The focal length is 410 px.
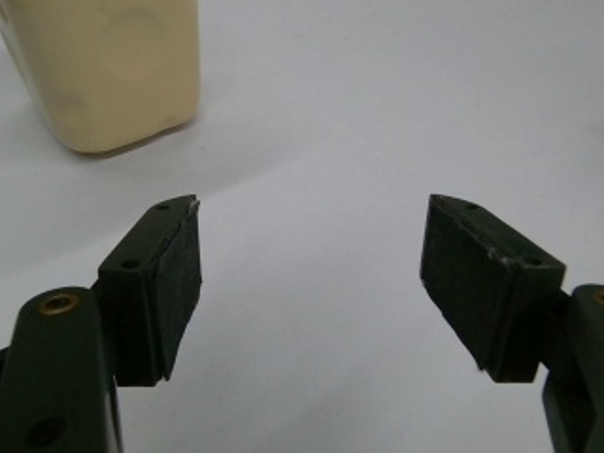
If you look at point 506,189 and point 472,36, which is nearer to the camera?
point 506,189

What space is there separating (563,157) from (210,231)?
0.804ft

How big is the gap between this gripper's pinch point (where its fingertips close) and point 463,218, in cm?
3.9

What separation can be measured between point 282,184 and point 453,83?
181mm

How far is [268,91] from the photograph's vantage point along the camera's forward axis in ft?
0.93

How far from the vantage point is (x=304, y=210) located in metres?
0.22

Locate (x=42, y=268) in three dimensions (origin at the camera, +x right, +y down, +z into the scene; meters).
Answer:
(-0.117, 0.019, 0.179)

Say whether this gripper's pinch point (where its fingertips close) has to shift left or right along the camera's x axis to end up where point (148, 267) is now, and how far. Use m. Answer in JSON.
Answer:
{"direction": "left", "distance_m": 0.029}

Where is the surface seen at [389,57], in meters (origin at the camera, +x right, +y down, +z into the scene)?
(0.071, -0.137, 0.335)

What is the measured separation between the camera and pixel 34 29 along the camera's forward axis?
16.2 cm

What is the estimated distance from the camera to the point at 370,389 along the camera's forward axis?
170 millimetres

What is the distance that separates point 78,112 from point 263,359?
0.15 meters

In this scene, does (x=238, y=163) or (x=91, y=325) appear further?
(x=238, y=163)

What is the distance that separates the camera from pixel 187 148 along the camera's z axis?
0.24 metres

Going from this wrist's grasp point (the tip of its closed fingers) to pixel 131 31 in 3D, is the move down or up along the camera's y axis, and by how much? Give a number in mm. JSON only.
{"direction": "up", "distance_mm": 83}

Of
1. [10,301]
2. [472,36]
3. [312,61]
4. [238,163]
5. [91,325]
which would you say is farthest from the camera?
[472,36]

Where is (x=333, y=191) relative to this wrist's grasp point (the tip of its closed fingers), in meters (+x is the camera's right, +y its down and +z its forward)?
(0.017, -0.015, 0.127)

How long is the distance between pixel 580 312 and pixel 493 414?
0.12m

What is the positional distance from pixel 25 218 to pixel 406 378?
0.19m

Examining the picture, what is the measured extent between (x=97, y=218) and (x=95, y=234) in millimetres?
11

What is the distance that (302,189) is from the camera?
0.23 meters

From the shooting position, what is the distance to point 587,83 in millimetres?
356

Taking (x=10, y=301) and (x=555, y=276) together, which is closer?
(x=555, y=276)

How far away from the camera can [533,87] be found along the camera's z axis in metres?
0.34

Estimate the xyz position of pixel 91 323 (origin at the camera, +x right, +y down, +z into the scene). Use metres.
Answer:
(-0.034, 0.016, 0.065)

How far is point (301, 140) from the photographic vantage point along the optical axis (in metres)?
0.26

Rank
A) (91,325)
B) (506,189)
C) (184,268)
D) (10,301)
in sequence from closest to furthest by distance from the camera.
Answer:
(91,325) → (184,268) → (10,301) → (506,189)
